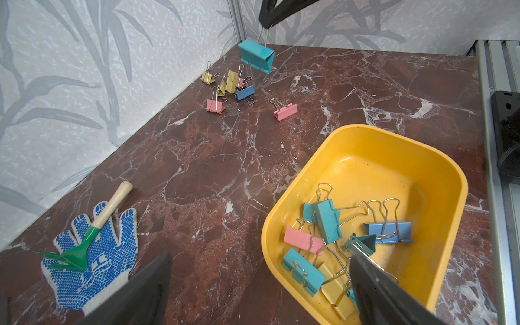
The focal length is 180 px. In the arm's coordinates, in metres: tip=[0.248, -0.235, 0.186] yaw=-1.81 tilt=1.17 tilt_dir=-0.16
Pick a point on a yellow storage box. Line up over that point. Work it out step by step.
Yellow storage box: at (380, 174)
Where the gripper would land: (284, 299)
Error right in the picture ~ 0.170 m
Error up in the picture ~ 0.154 m
Picture right, in the arm's axes = (cos(yaw), sin(yaw)) = (cos(-1.81), sin(-1.81)) = (-0.237, -0.972)
Picture up, in the arm's axes = (-sin(yaw), cos(yaw)) = (0.972, -0.237)
Move = error right * picture right + error up * picture up = 0.170 * (-0.237, -0.972) + 0.154 * (0.972, -0.237) = (0.109, -0.202) m
New position = tip + move = (0.248, -0.235) + (0.109, -0.202) = (0.357, -0.437) m
Distance to move = sqrt(0.109**2 + (-0.202)**2) = 0.230 m
Already lined up (within 0.02 m)? 0.230 >= 0.02, so no
